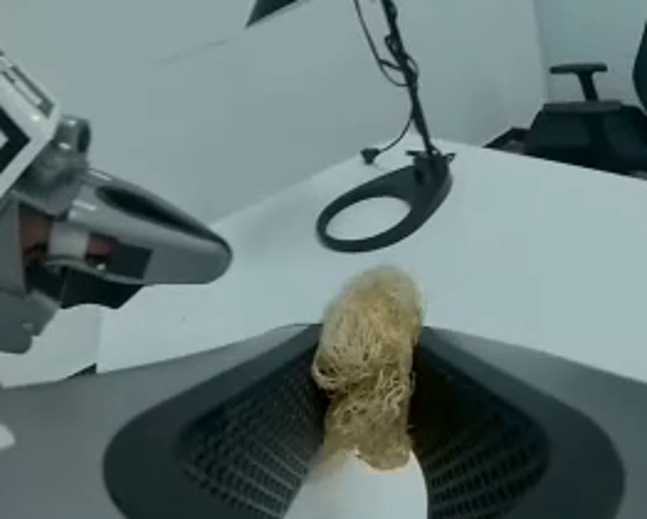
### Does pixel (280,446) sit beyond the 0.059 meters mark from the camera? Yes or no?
Yes

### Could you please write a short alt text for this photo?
A gripper with dark, ridged jaws holds a tan, fibrous object above a white table.

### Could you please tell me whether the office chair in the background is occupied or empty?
The part of the chair in view appears to be empty.

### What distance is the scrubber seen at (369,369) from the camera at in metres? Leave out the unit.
0.095

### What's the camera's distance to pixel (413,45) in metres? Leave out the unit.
1.503

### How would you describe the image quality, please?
Slightly soft, with a cool tint

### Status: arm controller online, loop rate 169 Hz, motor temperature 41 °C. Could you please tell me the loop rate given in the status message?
169 Hz

